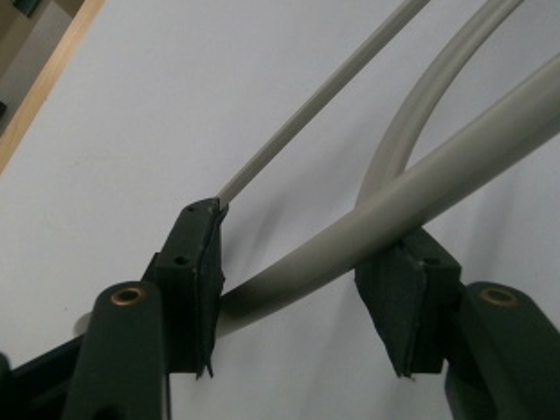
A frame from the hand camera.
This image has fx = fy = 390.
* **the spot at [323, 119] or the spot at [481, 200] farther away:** The spot at [323, 119]
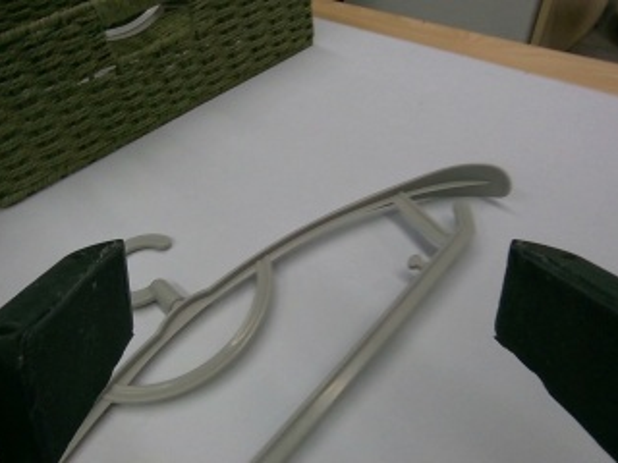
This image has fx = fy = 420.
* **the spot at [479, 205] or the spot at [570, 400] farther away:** The spot at [479, 205]
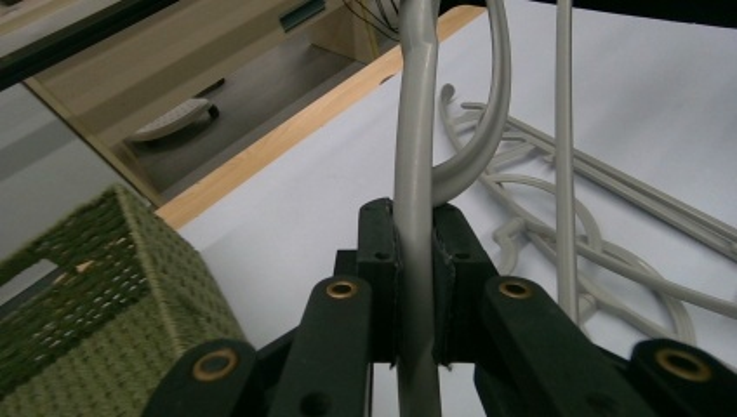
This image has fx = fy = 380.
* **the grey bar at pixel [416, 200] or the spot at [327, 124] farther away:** The spot at [327, 124]
